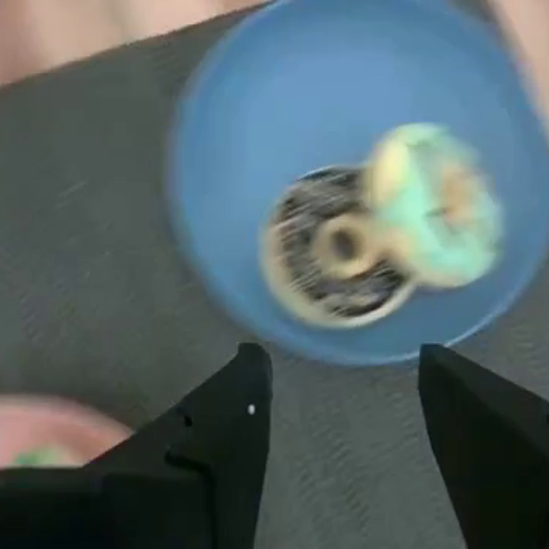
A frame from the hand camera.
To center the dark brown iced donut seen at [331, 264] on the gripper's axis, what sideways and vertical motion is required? To center the dark brown iced donut seen at [331, 264] on the tool axis, the gripper moves 4 millimetres right and 23 millimetres down.
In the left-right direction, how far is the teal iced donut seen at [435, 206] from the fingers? Measured sideways from the fingers, the position of the teal iced donut seen at [435, 206] is 50 millimetres right.
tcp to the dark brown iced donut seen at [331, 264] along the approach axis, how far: In the pointing direction, the distance still to close between the jaws and the dark brown iced donut seen at [331, 264] is 134 millimetres.
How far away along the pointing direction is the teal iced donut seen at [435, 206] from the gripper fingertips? The forward offset of the teal iced donut seen at [435, 206] from the gripper's fingertips along the approach axis is 127 millimetres.
